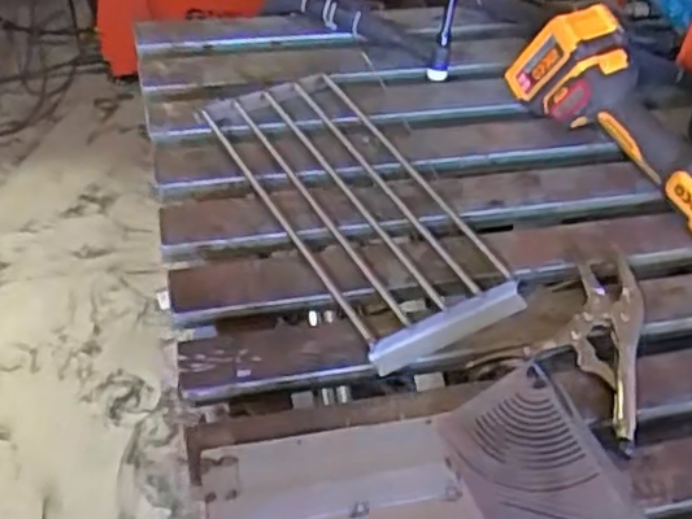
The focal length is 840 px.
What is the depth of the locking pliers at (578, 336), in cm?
68.7
